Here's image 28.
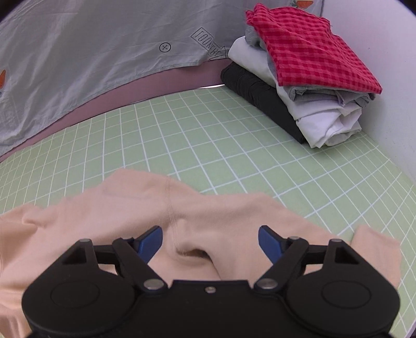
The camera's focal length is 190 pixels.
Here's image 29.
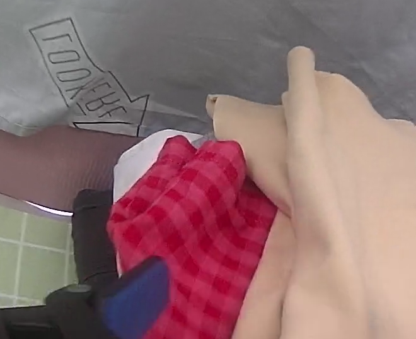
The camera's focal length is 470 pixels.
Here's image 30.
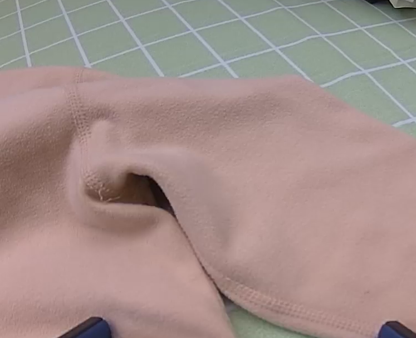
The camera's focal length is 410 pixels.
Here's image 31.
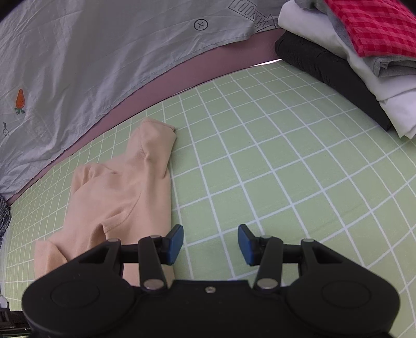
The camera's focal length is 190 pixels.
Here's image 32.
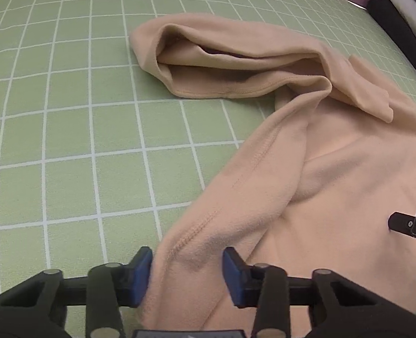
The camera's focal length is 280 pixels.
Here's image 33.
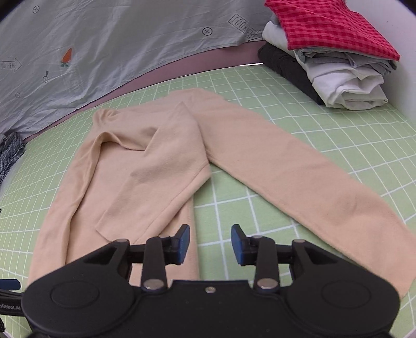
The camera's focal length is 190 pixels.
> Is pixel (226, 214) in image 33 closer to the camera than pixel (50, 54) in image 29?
yes
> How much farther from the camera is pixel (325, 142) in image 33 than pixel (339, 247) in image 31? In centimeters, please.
11.0
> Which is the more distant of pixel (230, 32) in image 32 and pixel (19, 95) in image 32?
pixel (230, 32) in image 32
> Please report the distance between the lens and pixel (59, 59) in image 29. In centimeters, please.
28.4
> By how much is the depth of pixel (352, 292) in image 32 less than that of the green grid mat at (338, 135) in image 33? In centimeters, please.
17.9
